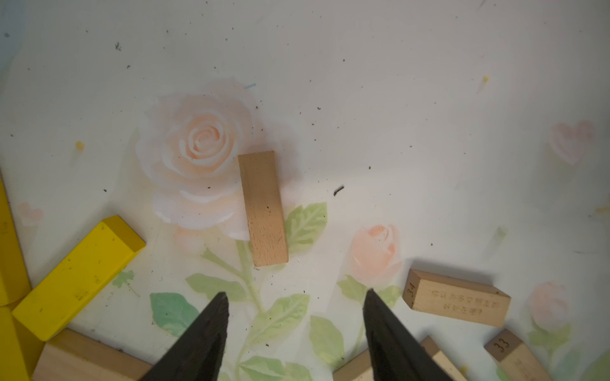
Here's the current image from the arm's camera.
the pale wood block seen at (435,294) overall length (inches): 3.1
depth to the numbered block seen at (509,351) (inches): 6.7
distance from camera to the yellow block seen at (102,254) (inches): 5.7
